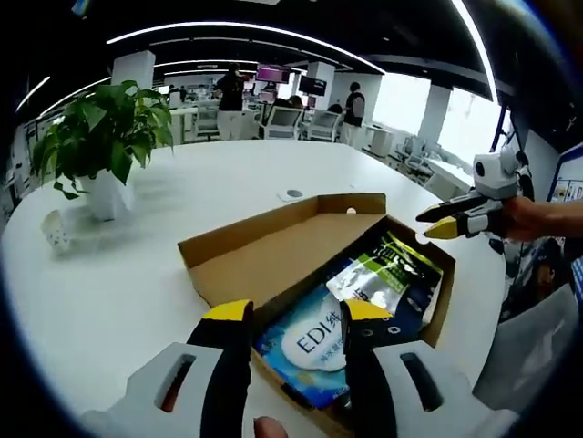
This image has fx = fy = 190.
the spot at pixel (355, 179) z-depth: 67.2cm
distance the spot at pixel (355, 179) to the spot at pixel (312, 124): 266.5cm
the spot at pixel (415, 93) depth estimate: 365.8cm
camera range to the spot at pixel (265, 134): 245.3cm
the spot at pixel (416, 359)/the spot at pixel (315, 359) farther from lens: the spot at pixel (315, 359)
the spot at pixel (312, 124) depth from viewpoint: 293.5cm
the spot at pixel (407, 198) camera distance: 63.0cm
